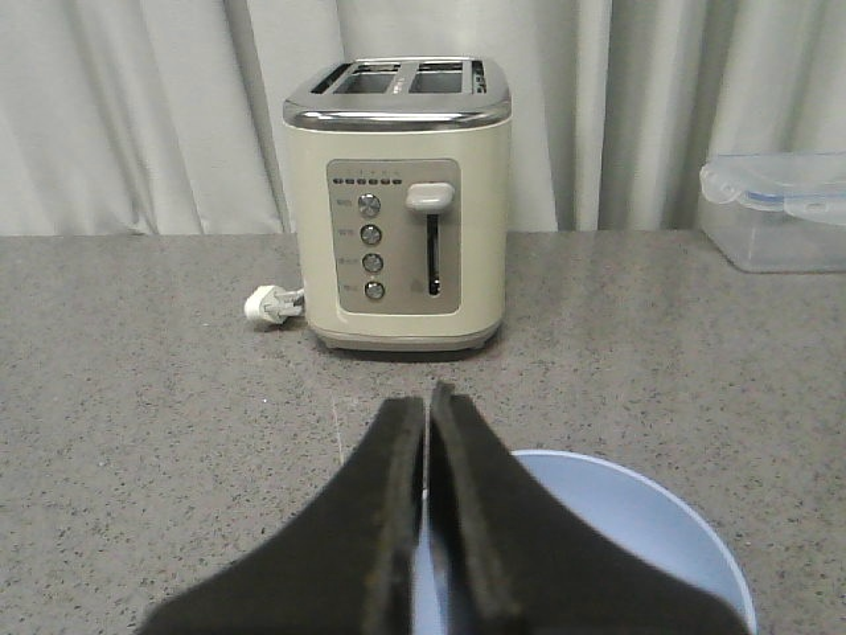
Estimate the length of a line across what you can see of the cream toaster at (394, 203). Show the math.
Physical size ≈ 14.4 cm
Edges: (288, 203), (506, 203)
Size in the image = 506 − 288 = 218 px
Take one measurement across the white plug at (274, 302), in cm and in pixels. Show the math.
Physical size ≈ 2.9 cm
Edges: (274, 286), (274, 323)
Size in the image = 323 − 286 = 37 px
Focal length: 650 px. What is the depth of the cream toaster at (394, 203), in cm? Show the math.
Distance from the camera = focal length × physical size / size in the image = 650 × 14.4 / 218 = 42.9 cm
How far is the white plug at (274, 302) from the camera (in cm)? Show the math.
Distance from the camera = focal length × physical size / size in the image = 650 × 2.9 / 37 = 50.9 cm
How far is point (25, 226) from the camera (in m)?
0.711
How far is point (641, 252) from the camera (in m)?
0.633
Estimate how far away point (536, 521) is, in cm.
7.5
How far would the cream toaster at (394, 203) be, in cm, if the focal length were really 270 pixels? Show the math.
Distance from the camera = focal length × physical size / size in the image = 270 × 14.4 / 218 = 17.8 cm
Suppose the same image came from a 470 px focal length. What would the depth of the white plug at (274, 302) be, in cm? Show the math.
Distance from the camera = focal length × physical size / size in the image = 470 × 2.9 / 37 = 36.8 cm
